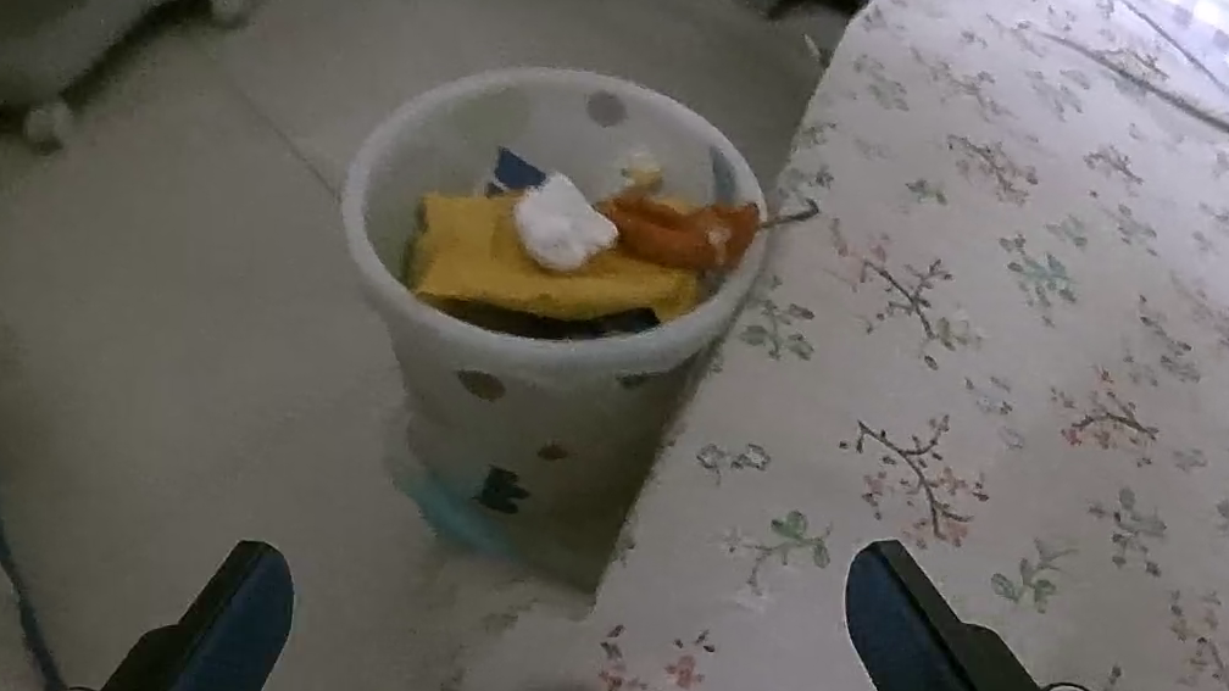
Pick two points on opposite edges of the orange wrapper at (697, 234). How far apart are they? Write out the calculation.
Real span ≈ 5.8 cm
Edges: (613, 222), (751, 242)
Span in the image = √((751 - 613)² + (242 - 222)²) = 139 px
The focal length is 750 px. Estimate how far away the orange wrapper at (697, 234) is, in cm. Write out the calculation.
Depth = focal length · real span / span in the image = 750 · 5.8 / 139 = 31.3 cm
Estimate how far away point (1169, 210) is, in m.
0.349
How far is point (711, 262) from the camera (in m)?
0.300
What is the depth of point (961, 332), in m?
0.276
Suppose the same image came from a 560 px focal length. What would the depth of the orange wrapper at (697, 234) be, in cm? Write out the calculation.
Depth = focal length · real span / span in the image = 560 · 5.8 / 139 = 23.4 cm
